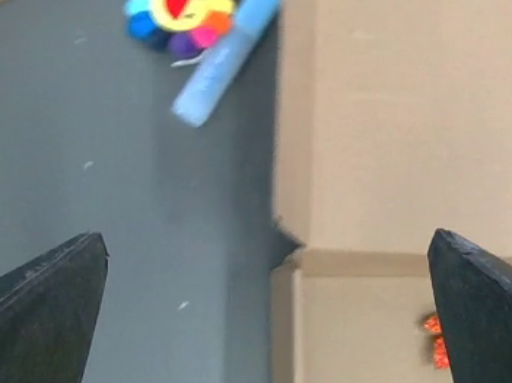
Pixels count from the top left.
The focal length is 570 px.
> After mirroring the image left-to-right, is the flower toy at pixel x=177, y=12 on the right or left side?
right
> When the gripper slides sideways to push the blue tube, which side of the gripper leads, right or left, from the camera's view?
left
> If you counted objects on each side of the photo's vertical midline, which side's count, left or right, would leave out the flower toy?
right
> Would a line sliding down from the top of the photo reach the blue tube before the flower toy?
no
